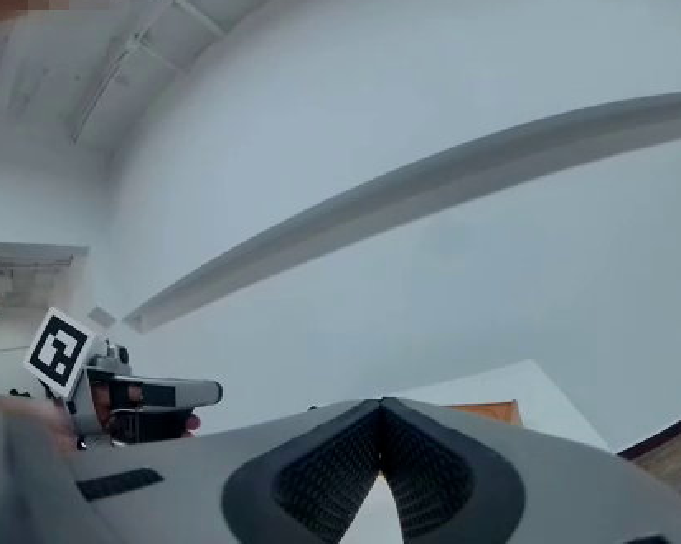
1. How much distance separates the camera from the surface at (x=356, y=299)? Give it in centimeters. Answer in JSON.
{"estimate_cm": 102.3}
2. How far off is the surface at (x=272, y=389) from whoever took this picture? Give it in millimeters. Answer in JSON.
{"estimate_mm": 1234}
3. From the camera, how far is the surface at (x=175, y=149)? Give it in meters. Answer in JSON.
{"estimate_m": 1.407}
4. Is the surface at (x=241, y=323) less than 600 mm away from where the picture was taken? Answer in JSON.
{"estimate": false}
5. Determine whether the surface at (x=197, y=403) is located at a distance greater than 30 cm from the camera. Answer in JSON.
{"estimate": false}
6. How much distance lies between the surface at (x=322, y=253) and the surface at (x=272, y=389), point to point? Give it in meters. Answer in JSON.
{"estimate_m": 0.761}
